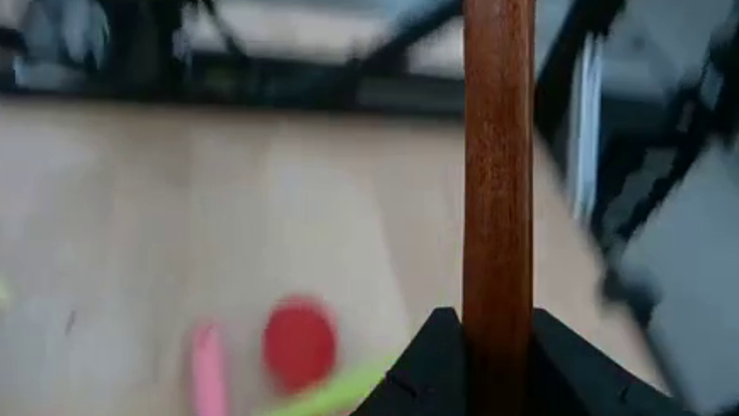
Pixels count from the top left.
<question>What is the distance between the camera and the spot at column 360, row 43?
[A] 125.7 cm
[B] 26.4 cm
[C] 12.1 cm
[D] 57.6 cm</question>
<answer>[D] 57.6 cm</answer>
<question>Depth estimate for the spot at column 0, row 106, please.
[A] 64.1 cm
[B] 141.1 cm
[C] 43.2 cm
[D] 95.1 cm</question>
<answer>[C] 43.2 cm</answer>
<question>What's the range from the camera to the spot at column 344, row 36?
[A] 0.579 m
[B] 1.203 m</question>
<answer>[A] 0.579 m</answer>
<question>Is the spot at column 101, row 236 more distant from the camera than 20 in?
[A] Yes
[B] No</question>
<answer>[B] No</answer>
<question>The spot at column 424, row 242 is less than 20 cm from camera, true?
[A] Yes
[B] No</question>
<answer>[B] No</answer>
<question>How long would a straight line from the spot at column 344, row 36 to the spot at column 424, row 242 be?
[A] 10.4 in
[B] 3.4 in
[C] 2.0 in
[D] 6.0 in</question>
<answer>[A] 10.4 in</answer>
